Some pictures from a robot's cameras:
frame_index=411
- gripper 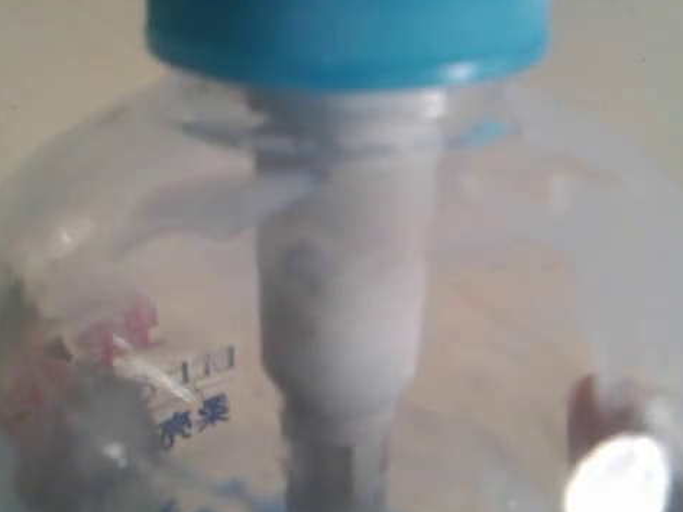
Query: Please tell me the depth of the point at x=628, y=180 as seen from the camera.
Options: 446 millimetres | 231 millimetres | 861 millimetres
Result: 446 millimetres
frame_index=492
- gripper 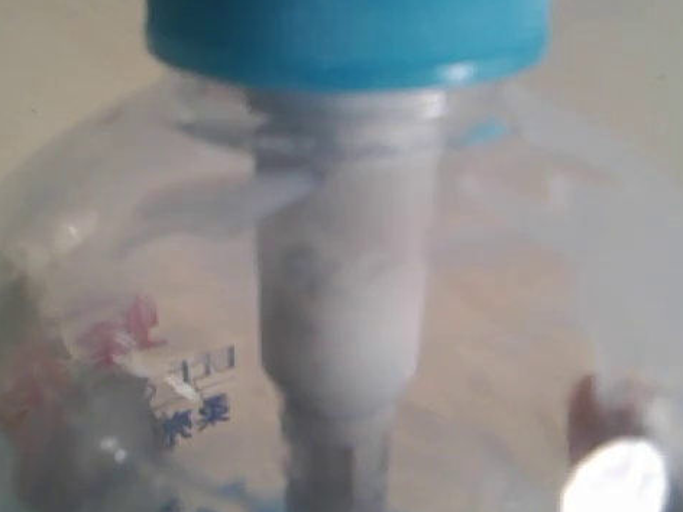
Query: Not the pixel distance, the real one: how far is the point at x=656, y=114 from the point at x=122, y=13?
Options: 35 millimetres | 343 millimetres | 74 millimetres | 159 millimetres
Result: 343 millimetres
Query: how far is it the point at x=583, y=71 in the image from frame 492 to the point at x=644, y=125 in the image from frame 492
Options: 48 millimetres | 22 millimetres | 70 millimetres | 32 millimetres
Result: 48 millimetres
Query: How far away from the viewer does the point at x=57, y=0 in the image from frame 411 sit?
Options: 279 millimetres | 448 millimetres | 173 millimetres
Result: 448 millimetres
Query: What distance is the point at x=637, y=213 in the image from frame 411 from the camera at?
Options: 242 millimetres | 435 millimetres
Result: 435 millimetres
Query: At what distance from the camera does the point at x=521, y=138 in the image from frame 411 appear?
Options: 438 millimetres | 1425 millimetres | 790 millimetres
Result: 438 millimetres
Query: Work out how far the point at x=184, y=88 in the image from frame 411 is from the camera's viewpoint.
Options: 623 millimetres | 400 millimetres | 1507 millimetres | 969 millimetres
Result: 400 millimetres
